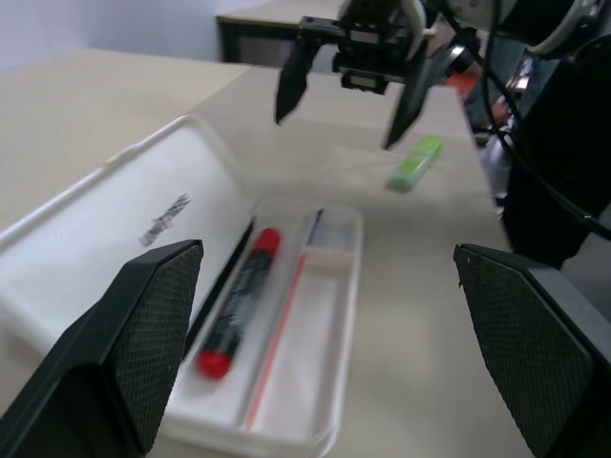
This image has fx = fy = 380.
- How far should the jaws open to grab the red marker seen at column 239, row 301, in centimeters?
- I'd estimate 1.8 cm.
